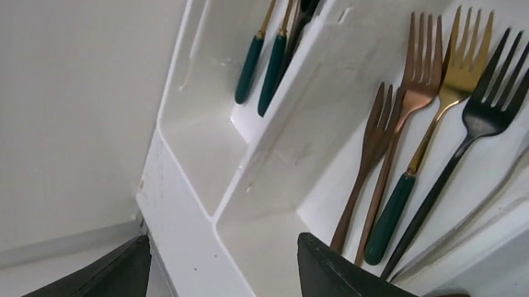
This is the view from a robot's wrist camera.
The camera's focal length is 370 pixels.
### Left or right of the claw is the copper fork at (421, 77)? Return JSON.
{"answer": "right"}

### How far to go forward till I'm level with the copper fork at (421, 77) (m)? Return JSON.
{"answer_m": 0.127}

